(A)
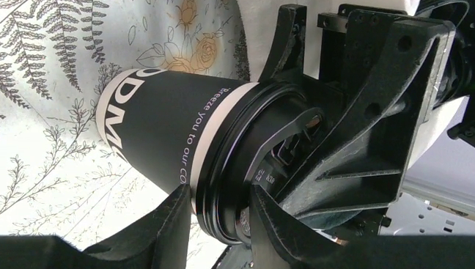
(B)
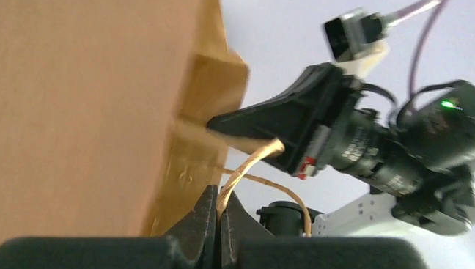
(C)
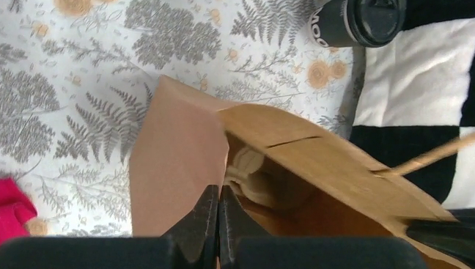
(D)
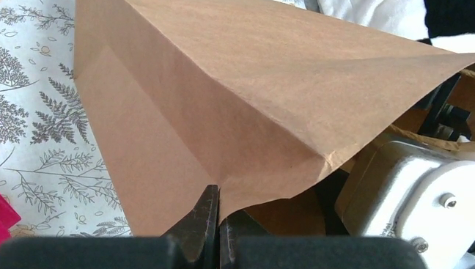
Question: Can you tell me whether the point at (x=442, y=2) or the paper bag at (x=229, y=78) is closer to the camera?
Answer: the paper bag at (x=229, y=78)

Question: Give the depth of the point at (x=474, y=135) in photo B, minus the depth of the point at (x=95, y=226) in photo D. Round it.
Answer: -7 centimeters

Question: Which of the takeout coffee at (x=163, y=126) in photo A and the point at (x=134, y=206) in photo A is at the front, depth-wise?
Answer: the takeout coffee at (x=163, y=126) in photo A

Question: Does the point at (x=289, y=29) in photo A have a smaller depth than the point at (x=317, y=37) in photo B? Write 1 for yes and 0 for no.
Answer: 1

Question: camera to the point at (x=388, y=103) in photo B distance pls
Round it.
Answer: about 76 centimeters

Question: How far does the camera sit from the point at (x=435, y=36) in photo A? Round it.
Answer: about 14 centimeters

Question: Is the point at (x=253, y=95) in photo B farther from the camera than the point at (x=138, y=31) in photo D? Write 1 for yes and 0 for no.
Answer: 1

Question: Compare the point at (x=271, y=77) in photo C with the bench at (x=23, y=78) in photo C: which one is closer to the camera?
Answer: the bench at (x=23, y=78) in photo C

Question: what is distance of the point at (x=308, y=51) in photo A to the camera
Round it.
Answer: about 24 centimeters

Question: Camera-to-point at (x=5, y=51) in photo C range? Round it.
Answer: about 35 centimeters

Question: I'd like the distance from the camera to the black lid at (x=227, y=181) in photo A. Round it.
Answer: about 13 centimeters

